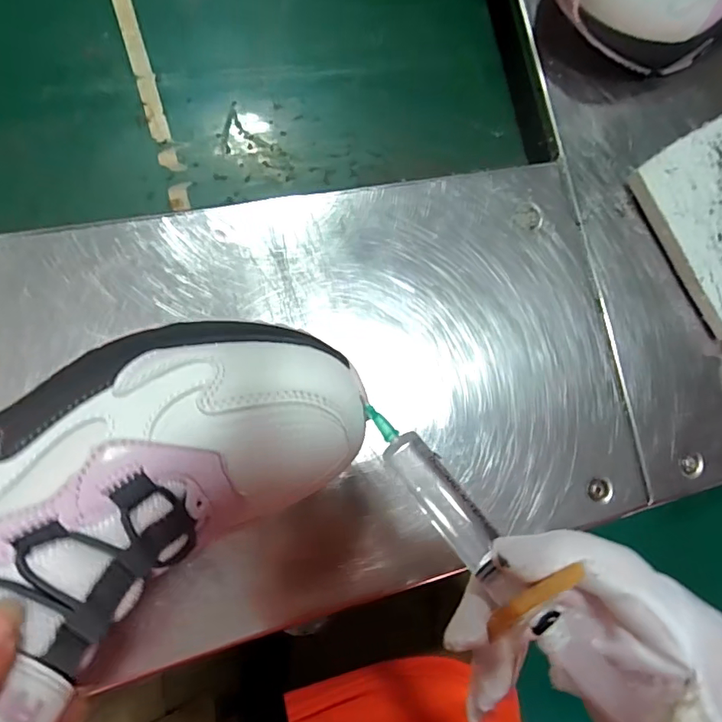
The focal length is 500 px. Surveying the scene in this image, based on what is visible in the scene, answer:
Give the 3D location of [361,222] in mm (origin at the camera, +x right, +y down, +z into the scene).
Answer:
(2, -80, 312)

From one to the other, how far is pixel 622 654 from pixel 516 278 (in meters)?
0.223

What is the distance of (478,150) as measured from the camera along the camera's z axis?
0.369 m

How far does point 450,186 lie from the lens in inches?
12.79

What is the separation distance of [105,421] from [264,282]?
0.473 ft

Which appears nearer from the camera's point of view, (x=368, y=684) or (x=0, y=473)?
(x=0, y=473)

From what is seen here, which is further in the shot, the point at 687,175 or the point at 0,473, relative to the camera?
the point at 687,175

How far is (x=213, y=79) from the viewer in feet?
1.175

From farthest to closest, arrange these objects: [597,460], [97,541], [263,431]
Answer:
[597,460]
[263,431]
[97,541]

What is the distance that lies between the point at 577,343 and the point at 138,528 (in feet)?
0.879

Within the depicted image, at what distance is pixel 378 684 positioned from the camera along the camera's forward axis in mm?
328

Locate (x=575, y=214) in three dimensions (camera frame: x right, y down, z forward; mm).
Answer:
(143, -95, 334)

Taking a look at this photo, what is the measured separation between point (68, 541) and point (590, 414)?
0.282 metres

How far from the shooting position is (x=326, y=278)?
0.995 ft

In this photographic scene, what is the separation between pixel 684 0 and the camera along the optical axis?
0.316 metres

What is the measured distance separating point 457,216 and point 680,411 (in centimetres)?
19.7

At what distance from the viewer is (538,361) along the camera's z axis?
30.9cm

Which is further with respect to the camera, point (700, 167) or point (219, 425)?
point (700, 167)

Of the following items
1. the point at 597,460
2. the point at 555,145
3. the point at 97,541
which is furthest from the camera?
the point at 555,145

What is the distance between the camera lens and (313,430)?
196 millimetres

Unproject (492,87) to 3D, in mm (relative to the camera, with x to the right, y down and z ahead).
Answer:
(98, -196, 386)

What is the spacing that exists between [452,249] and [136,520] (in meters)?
0.231

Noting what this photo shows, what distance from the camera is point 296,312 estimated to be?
0.298 metres
